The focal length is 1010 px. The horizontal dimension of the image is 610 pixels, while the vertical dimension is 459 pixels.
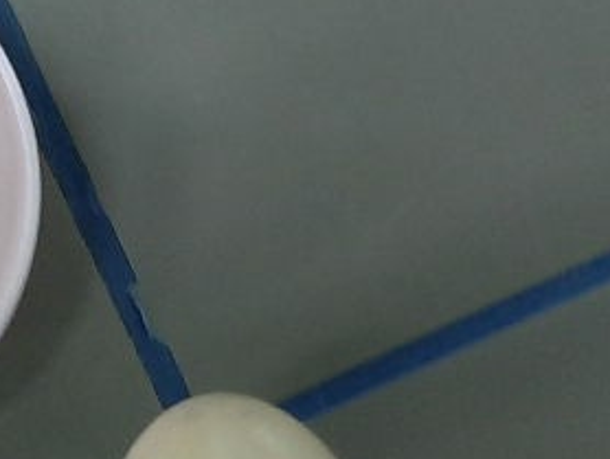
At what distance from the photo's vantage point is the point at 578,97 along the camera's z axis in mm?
350

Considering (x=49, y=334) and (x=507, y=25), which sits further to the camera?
(x=507, y=25)

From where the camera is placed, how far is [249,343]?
33.3cm

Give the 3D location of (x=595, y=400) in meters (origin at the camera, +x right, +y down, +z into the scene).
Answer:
(0.098, 0.058, 0.361)

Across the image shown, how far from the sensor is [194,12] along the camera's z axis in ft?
1.051

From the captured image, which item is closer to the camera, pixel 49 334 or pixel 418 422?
pixel 49 334

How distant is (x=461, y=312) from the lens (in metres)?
0.348

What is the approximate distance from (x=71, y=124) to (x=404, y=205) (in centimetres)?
11.2

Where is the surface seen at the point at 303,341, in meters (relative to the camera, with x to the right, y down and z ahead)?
(-0.001, 0.037, 0.337)

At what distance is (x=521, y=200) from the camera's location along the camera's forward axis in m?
0.349

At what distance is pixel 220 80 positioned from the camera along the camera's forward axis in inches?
12.76

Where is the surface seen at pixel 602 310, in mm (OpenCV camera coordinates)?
(99, 27, 359)

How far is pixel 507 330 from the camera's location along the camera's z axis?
35.2cm

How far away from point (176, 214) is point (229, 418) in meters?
0.172

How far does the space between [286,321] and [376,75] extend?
3.35 inches

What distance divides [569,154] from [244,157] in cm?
10.9

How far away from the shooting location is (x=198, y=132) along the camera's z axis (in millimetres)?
324

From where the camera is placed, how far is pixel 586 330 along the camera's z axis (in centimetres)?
35.8

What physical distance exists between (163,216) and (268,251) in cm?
3.6

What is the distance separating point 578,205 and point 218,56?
13.0cm
